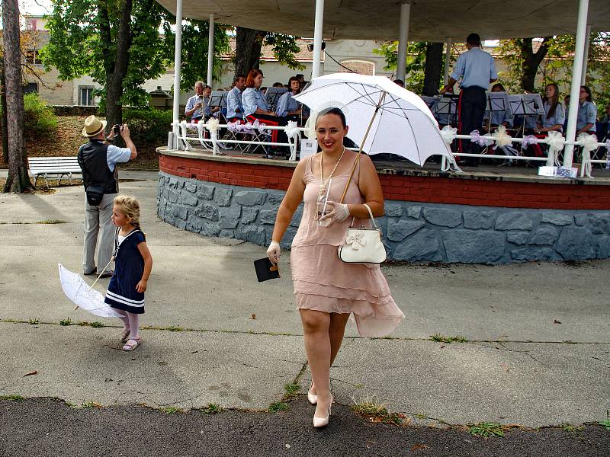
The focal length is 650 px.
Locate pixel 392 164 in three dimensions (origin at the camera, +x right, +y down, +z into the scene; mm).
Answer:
(1211, -883, 9023)

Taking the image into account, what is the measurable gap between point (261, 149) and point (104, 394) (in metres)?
7.71

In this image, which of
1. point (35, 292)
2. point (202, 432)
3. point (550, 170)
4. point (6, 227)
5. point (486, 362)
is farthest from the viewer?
point (6, 227)

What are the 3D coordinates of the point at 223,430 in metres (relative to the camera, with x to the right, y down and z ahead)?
(-0.46, 1.16, 3.71)

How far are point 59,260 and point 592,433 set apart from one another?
6205mm

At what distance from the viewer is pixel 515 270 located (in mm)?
7910

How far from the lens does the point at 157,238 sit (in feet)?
30.7

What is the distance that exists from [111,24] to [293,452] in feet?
74.0

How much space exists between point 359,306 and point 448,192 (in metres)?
4.52

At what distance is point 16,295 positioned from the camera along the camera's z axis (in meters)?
6.28

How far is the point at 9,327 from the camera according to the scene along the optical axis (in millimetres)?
5305

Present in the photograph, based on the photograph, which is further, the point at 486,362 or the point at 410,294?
the point at 410,294

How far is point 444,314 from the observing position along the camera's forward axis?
6113mm

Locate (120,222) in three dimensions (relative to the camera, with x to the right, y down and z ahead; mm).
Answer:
(-1404, -44, 4957)

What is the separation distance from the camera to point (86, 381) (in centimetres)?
432

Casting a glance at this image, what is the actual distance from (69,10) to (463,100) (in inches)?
700

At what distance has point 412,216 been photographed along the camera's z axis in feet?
26.6

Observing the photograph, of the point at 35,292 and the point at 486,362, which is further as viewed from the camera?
the point at 35,292

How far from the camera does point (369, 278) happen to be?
387 centimetres

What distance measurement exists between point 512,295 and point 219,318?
10.4ft

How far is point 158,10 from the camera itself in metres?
21.4

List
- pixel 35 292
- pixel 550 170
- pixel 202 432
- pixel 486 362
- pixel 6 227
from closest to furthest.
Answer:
pixel 202 432 → pixel 486 362 → pixel 35 292 → pixel 550 170 → pixel 6 227

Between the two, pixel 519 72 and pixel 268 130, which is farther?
pixel 519 72
